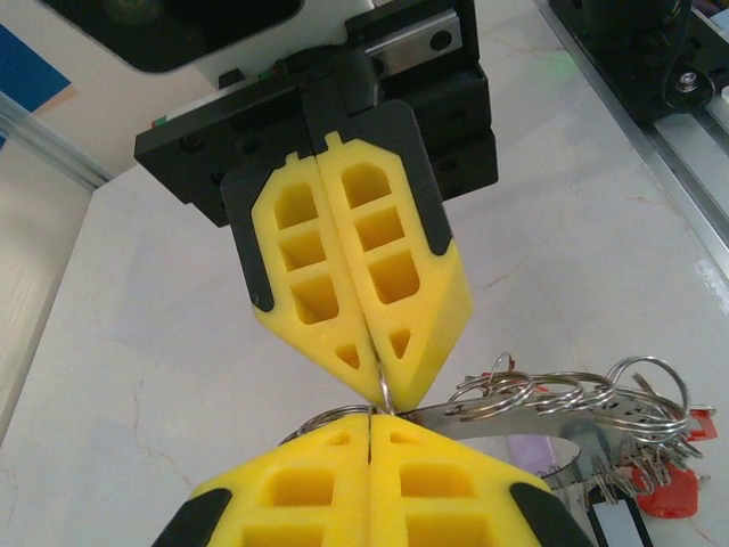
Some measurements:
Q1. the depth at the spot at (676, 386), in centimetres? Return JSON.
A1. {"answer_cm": 23.1}

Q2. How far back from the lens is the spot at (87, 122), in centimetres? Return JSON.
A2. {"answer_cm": 72.2}

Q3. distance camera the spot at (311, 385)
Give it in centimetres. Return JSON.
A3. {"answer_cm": 34.4}

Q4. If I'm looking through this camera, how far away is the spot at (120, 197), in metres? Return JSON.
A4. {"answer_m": 0.690}

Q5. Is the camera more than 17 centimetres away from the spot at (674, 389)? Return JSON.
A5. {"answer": true}

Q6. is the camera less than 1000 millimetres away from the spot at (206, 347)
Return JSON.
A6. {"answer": true}

